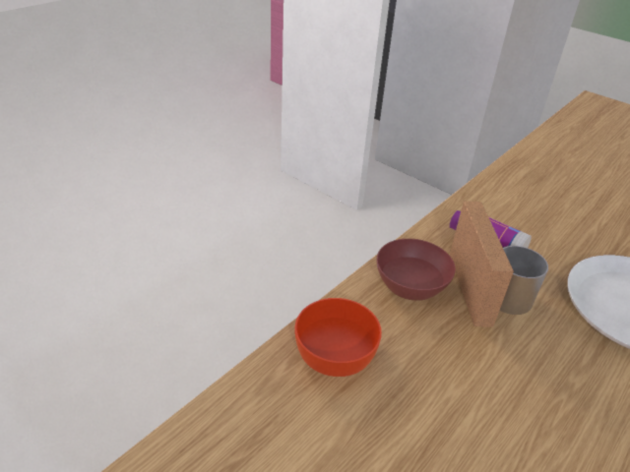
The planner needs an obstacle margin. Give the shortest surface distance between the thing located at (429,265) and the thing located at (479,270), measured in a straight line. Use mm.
13
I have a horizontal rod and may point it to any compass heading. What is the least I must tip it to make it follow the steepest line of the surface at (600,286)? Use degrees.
0
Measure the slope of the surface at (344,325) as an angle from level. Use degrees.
0
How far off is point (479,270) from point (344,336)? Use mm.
191
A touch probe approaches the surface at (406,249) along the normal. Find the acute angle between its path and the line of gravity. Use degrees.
66
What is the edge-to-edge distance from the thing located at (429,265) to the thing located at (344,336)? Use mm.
60
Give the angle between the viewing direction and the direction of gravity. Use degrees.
52
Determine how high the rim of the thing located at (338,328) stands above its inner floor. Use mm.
29
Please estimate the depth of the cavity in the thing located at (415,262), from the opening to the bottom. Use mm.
26
